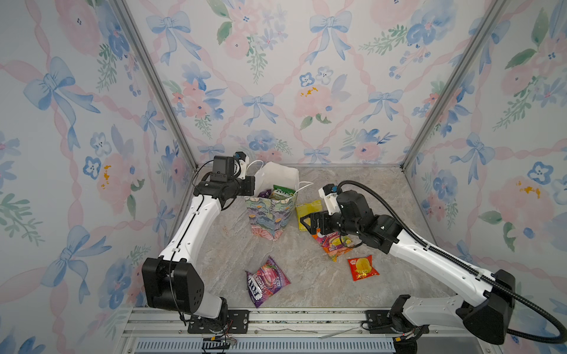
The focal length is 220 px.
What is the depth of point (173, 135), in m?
1.06
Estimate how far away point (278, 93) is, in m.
0.96
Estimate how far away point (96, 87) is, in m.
0.62
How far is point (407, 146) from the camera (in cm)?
117.0
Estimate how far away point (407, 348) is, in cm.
71.8
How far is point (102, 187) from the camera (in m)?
0.63
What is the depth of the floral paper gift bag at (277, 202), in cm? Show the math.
Opposite edges: (273, 239), (281, 164)
True size: about 32.0 cm
Apparent size = sqrt((281 - 273)^2 + (239 - 164)^2) = 75 px
Distance = focal length * true size / apparent size = 220 * 32.0 / 75 = 93.9 cm
